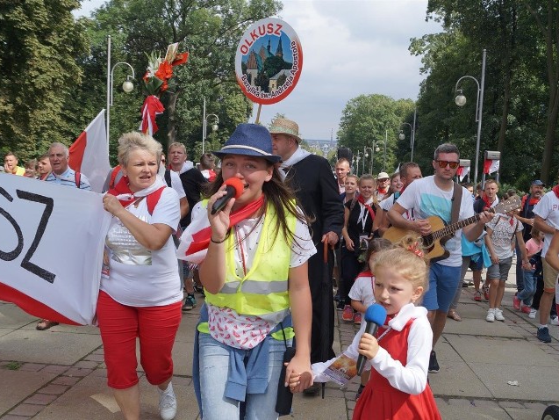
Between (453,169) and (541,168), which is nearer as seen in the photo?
(453,169)

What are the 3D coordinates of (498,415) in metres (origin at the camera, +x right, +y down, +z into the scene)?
(1.73, 1.62, 4.46)

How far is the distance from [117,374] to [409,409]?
1.83m

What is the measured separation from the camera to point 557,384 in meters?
5.27

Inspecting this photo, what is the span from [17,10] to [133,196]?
27484mm

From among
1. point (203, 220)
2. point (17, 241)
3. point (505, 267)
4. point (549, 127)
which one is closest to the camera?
point (203, 220)

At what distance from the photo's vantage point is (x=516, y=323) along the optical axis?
7.77m

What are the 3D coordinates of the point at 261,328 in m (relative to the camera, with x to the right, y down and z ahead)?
(-0.08, 0.52, 2.50)

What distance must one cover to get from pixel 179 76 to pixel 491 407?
3681 centimetres

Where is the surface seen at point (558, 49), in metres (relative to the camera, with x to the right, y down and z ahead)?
(13.61, -7.81, 27.35)

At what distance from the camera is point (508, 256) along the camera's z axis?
8246mm

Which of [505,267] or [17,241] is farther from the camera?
[505,267]

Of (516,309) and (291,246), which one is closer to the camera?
(291,246)

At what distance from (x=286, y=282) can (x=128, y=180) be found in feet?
5.46

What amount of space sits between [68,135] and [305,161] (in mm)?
36957

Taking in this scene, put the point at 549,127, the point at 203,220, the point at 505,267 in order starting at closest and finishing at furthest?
the point at 203,220, the point at 505,267, the point at 549,127

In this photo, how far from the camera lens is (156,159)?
3626mm

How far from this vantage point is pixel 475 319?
7948 mm

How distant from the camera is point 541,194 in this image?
10.8 m

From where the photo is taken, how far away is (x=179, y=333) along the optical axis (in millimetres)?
6343

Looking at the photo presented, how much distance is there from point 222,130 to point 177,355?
46877mm

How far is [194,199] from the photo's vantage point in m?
7.25

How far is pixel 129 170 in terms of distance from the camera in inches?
139
